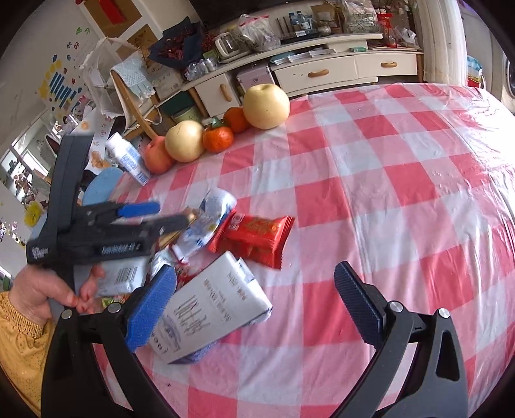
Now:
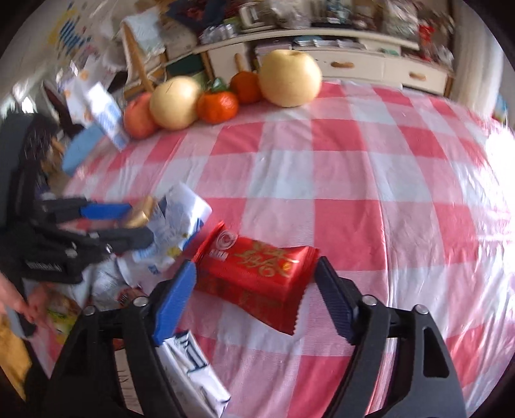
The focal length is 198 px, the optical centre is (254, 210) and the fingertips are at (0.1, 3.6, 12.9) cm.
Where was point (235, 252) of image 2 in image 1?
[243, 224]
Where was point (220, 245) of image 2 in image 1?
[234, 222]
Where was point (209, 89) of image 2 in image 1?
[209, 126]
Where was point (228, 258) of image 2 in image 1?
[239, 228]
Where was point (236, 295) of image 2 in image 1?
[245, 248]
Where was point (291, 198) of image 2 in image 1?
[279, 189]
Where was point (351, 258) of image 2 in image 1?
[324, 215]
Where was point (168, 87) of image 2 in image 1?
[178, 129]
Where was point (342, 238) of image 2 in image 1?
[315, 205]
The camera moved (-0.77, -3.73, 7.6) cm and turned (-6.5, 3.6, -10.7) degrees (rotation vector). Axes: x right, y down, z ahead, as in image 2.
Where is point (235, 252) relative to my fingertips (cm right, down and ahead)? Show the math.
Same point in image 1: (243, 224)
Lens distortion: small
Without the rotation = (243, 224) rotated by (6.5, -3.6, 10.7) degrees = (230, 198)
Parallax in y = 198 - 252 = -54 px
Pixels from centre = 198 - 210 = -12 px
Depth = (focal length × move down - pixels from centre × move ahead) / parallax = (198 × (-3.73) - (-12) × 7.6) / (-54) = (-738.54 - (-91.2)) / (-54) = -647.34 / (-54) = 12.0 cm
Right of the camera ≈ -1.2 cm
Down from the camera ≈ 2.7 cm
From the fingertips = (right, down, depth) - fingertips = (-1.2, 2.7, 12.0) - (0.1, 3.6, 12.9) = (-1.3, -0.9, -0.9) cm
Between the fingers? maybe
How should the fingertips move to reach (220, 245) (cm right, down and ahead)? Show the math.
Same point in image 1: (234, 222)
Lens distortion: small
Without the rotation = (234, 222) rotated by (6.5, -3.6, 10.7) degrees = (222, 195)
Parallax in y = 195 - 245 = -50 px
Pixels from centre = 195 - 210 = -15 px
Depth = (focal length × move down - pixels from centre × move ahead) / parallax = (198 × (-3.73) - (-15) × 7.6) / (-50) = (-738.54 - (-114)) / (-50) = -624.54 / (-50) = 12.5 cm
Right of the camera = (x - centre x) × depth / focal length = (220 - 254) × 12.5 / 198 = -2.1 cm
Down from the camera = (y - centre y) × depth / focal length = (245 - 210) × 12.5 / 198 = 2.2 cm
From the fingertips = (right, down, depth) - fingertips = (-2.1, 2.2, 12.5) - (0.1, 3.6, 12.9) = (-2.2, -1.4, -0.4) cm
Between the fingers? maybe
